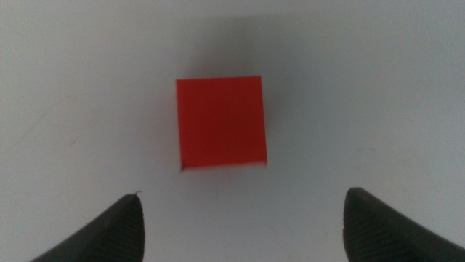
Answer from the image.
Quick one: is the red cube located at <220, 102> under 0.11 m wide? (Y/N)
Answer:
Y
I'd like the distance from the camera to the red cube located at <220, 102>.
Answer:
18.5 cm from the camera.
